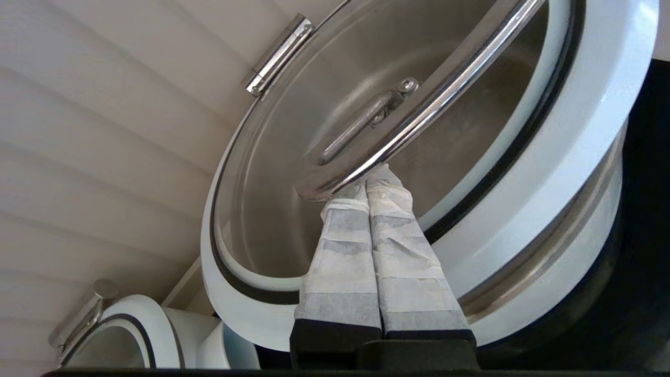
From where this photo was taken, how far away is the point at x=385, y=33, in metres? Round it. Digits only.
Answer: 0.36
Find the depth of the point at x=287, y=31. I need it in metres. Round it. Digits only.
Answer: 0.40
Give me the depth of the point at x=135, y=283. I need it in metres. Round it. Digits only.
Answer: 0.52
